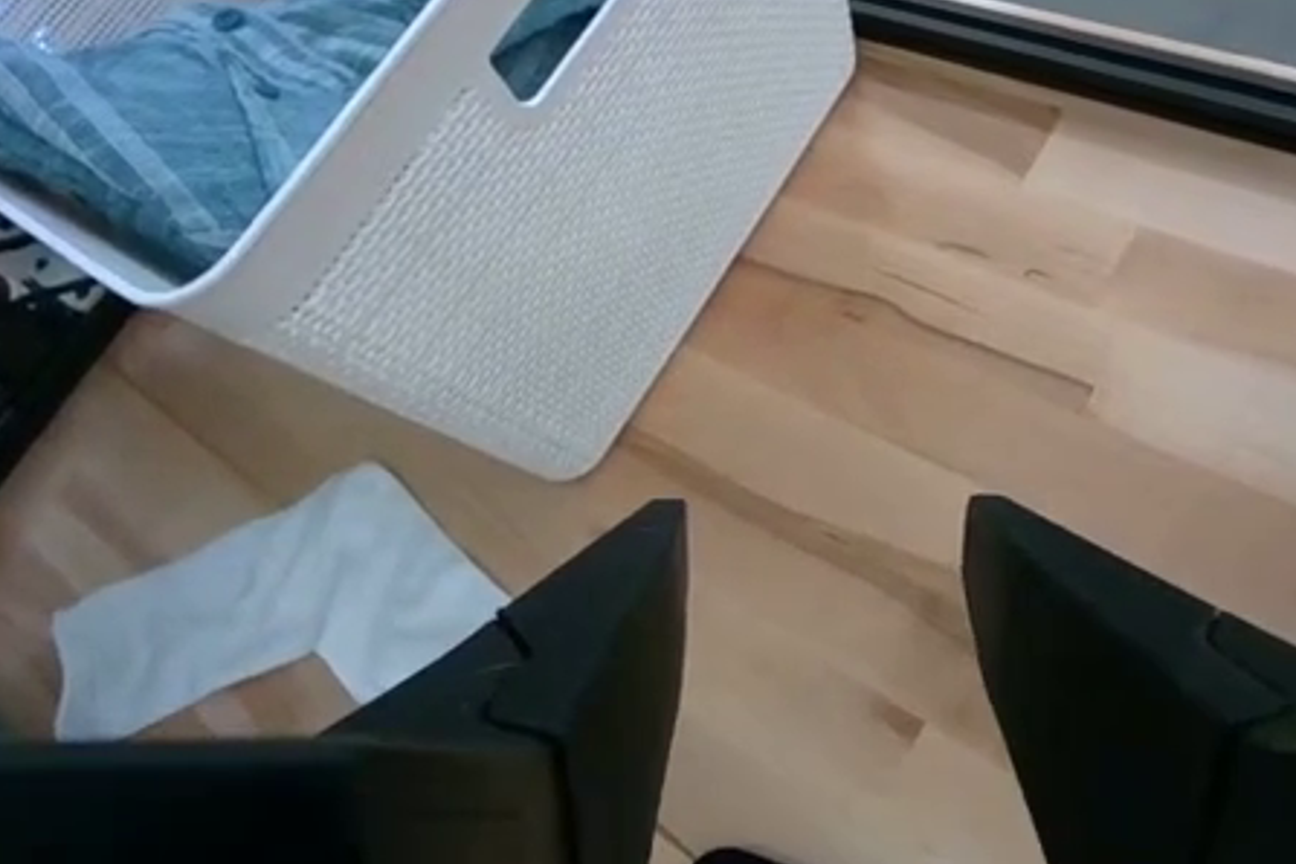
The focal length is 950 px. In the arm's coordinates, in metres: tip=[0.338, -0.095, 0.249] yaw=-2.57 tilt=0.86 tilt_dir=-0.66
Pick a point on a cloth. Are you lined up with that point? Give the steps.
Cloth: at (340, 581)
Spot straight below the gripper: (1060, 745)
Error right in the image ~ -0.318 m
Error up in the image ~ 0.079 m
Image right, in the arm's axes = (cos(yaw), sin(yaw)) = (cos(-2.57), sin(-2.57)) = (-0.841, -0.541)
Image up, in the arm's axes = (-sin(yaw), cos(yaw)) = (0.541, -0.841)
Move = error right * image right + error up * image up = -0.318 * (-0.841, -0.541) + 0.079 * (0.541, -0.841) = (0.310, 0.106) m
New position = tip + move = (0.338, -0.095) + (0.310, 0.106) = (0.648, 0.011) m
Length of the move = sqrt(0.310**2 + 0.106**2) = 0.328 m
Lined up (within 0.02 m)? 0.328 >= 0.02, so no
